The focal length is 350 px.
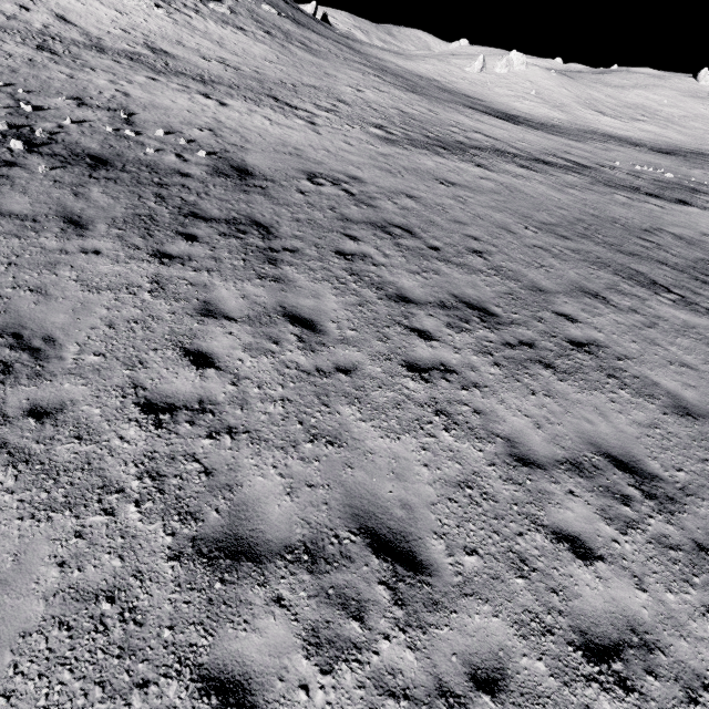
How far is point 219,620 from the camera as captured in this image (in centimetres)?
331

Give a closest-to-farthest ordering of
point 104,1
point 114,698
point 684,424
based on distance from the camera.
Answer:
point 114,698, point 684,424, point 104,1

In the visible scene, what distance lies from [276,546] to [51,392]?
3674mm

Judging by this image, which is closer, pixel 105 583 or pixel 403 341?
pixel 105 583

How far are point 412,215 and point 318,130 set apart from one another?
10.1 metres

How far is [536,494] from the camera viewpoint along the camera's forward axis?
488cm

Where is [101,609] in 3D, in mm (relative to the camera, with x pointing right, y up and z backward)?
(-2301, -2321, -3223)

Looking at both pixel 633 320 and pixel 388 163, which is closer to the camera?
pixel 633 320

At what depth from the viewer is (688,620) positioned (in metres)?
4.02

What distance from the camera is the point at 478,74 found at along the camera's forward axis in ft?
193

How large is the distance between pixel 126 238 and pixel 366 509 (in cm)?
760

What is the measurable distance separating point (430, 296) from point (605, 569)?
5.73m

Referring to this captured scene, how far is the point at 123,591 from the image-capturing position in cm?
335

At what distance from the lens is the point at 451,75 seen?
184 ft

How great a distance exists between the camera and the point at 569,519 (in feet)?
15.4

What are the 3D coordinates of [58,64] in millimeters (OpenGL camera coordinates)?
(-14564, 14237, -17422)

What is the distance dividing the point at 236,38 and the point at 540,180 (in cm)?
3042

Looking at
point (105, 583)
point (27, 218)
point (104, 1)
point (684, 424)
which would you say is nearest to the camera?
point (105, 583)

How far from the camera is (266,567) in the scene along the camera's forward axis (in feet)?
12.1

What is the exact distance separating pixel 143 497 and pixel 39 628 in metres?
1.24

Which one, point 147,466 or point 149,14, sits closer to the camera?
point 147,466

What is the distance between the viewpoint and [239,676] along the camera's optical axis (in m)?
3.06

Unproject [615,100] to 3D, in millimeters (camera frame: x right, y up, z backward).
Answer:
(45674, 44510, -62062)
